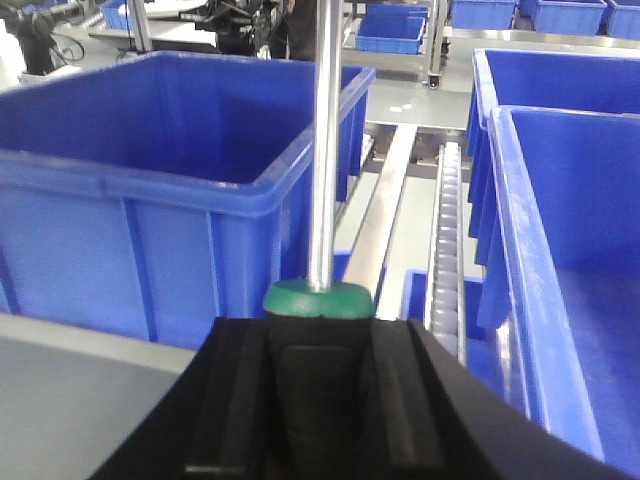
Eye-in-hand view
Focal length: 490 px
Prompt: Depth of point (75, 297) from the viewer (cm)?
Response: ~42 cm

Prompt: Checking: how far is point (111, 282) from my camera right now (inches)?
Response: ~16 in

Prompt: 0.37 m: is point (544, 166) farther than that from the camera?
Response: yes

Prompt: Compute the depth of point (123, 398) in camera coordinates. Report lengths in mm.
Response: ~378 mm

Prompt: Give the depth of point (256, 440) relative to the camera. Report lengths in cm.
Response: ~8 cm

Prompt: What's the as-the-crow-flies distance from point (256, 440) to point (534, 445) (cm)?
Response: ~4 cm

